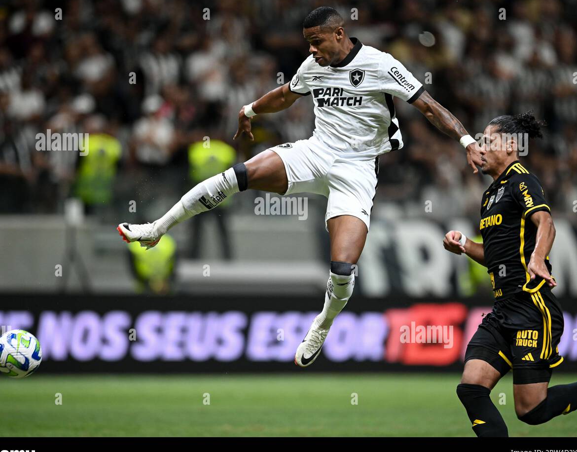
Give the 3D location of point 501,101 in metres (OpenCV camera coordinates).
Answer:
(4.06, -2.36, 17.62)

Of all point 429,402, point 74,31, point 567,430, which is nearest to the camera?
point 567,430

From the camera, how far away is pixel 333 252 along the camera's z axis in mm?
8120

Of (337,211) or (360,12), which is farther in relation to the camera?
(360,12)

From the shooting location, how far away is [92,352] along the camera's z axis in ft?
45.3

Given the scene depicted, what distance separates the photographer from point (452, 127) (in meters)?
7.72

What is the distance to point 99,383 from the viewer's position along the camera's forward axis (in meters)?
13.2

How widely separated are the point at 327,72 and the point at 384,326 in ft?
22.5

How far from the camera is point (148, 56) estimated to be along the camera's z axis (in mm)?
16572

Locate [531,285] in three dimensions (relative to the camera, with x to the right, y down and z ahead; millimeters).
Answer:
(1815, 444, 6907)

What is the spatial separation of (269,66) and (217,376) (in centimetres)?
601

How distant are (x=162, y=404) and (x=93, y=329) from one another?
9.49 ft

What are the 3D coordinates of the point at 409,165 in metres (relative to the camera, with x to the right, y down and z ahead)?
(2.00, -1.00, 15.28)

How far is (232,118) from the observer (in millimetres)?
15759

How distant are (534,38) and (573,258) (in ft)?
19.2

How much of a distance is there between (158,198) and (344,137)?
544 centimetres

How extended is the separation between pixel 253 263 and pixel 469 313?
3.47 m

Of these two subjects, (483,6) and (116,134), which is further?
(483,6)

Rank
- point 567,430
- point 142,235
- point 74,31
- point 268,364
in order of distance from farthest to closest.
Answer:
1. point 74,31
2. point 268,364
3. point 567,430
4. point 142,235

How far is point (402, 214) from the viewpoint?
14633 mm

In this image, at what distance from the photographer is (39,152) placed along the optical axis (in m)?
14.3

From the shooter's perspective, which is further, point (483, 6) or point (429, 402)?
point (483, 6)

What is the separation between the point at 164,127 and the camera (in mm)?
15132
